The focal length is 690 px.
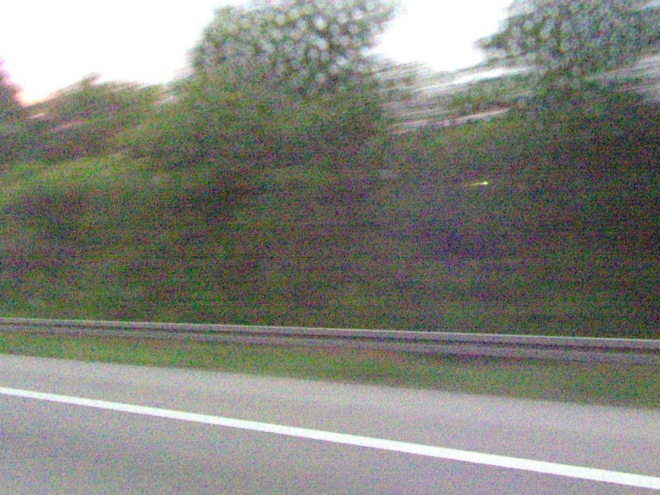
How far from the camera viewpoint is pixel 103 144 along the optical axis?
34.1m

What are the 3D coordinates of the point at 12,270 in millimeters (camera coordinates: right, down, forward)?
(-11906, 923, 28827)

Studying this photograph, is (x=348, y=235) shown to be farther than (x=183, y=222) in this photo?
No

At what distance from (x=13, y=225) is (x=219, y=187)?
11.4 m

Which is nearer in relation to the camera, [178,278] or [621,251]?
[621,251]

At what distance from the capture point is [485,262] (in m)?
14.0

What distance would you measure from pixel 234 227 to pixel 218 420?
1166cm

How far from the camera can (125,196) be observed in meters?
23.3

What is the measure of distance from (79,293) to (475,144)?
598 inches

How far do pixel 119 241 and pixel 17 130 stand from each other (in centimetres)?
1347

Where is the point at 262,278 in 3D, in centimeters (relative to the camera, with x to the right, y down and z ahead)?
(-169, 79, 1868)

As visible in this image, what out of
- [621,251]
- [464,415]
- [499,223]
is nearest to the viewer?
[464,415]

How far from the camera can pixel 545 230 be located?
1363 centimetres

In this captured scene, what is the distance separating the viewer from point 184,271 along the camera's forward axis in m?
20.0

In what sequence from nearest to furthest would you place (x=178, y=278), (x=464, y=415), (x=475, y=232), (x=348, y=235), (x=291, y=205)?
(x=464, y=415), (x=475, y=232), (x=348, y=235), (x=291, y=205), (x=178, y=278)

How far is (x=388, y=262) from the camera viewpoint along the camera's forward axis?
15.6 m

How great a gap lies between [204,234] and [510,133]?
30.6 feet

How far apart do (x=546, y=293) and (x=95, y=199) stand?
17952 millimetres

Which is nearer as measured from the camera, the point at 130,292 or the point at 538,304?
the point at 538,304

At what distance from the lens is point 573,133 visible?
1294 centimetres

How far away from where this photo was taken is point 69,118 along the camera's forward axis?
1383 inches

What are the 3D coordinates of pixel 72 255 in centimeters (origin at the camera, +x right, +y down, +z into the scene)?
(-922, 32, 2723)

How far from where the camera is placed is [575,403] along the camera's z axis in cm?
821
